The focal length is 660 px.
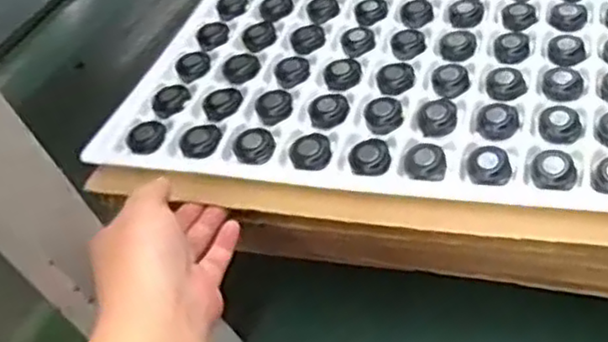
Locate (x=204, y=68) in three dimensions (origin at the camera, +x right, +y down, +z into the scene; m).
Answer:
(-0.080, -0.088, 0.590)

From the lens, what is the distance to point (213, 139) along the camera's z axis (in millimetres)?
525

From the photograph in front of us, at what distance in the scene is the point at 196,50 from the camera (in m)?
0.608

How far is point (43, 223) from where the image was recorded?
17.00 inches

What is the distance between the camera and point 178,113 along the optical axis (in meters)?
0.556

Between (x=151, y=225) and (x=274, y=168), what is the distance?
0.375 ft

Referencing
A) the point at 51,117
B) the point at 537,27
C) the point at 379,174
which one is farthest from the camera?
the point at 51,117

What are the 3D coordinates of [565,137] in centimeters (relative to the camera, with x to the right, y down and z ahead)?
(18.3, -2.3, 44.0)

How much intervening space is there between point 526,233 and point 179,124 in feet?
0.918

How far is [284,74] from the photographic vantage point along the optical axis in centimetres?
55.7

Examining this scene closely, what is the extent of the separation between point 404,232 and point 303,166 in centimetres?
8.9

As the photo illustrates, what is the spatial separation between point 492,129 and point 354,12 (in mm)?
191

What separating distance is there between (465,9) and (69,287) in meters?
0.363

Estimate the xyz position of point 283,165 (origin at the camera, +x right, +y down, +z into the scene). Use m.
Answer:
(-0.012, -0.004, 0.494)

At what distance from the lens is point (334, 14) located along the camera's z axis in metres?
0.596

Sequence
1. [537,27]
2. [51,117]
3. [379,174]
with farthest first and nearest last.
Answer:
[51,117]
[537,27]
[379,174]

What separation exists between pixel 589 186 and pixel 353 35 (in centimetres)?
25.1

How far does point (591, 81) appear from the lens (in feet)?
1.523

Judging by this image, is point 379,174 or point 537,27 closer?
point 379,174

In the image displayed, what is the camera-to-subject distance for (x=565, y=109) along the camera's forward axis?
44.9cm

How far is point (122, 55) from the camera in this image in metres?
0.886

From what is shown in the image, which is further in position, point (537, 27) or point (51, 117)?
point (51, 117)
